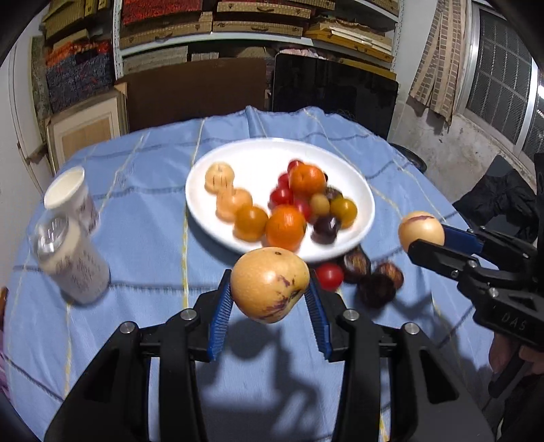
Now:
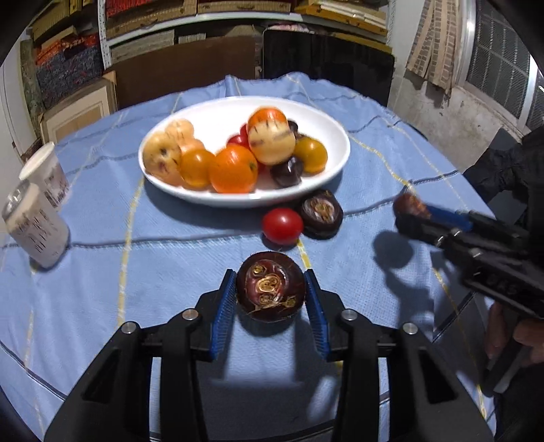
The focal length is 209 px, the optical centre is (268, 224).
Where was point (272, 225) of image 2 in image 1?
[321, 279]
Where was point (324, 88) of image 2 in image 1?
[338, 124]
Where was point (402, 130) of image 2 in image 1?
[410, 174]
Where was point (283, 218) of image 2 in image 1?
[330, 273]
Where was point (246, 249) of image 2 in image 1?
hidden
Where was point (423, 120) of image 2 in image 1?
[423, 146]
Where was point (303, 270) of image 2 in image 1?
hidden
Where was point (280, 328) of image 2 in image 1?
hidden
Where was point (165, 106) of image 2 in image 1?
[189, 133]
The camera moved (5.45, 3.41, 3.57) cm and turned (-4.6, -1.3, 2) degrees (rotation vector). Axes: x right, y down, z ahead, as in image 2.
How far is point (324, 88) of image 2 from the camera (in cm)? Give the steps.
Same point in image 1: (338, 124)
Lens distortion: too large to triangulate
Depth by eye ~ 47.7 cm
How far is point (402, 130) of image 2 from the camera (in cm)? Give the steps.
Same point in image 1: (410, 174)
Lens distortion: too large to triangulate
Depth by eye ~ 32.8 cm
